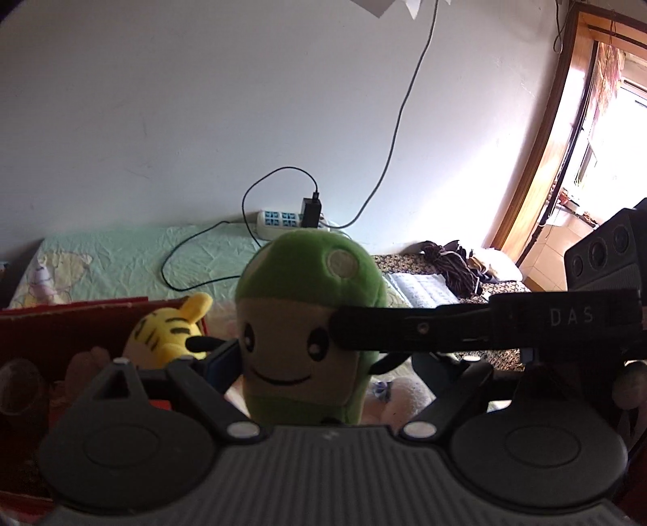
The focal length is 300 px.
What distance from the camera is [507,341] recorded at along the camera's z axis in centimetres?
9.9

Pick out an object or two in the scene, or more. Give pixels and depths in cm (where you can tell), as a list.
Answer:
- yellow striped tiger plush [170,328]: 20.8 cm
- red cardboard box [72,319]

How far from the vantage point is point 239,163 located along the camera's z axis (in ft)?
2.059

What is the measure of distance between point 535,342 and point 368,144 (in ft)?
2.468

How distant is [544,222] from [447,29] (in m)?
1.251

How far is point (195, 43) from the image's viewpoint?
42.0 cm

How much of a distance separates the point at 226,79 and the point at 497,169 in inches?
41.84

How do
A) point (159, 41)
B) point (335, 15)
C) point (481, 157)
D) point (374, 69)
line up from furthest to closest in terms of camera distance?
point (481, 157) → point (374, 69) → point (335, 15) → point (159, 41)

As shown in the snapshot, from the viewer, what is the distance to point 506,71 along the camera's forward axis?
776mm

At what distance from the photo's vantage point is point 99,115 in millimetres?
403

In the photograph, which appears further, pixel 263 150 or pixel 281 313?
pixel 263 150

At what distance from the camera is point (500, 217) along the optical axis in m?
1.271

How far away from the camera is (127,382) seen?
0.235ft

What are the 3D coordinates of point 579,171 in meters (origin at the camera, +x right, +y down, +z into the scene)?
(2.001, -0.790, 1.730)

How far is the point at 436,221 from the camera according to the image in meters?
1.073

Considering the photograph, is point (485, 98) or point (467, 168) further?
point (467, 168)

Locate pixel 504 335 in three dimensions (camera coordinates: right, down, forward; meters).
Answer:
(0.065, 0.026, 0.100)

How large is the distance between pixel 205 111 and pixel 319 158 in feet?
1.002
